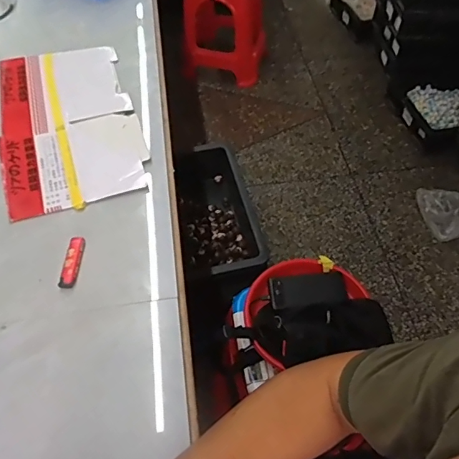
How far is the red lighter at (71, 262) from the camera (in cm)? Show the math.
Endpoints: (78, 236), (65, 288)
Physical span ≈ 7.4 cm
Apparent span = √((78 − 65)² + (288 − 236)²) = 54 px
Focal length ≈ 460 px
Depth = focal length × physical span ÷ apparent span = 460 × 7.4 ÷ 54 = 63.0 cm
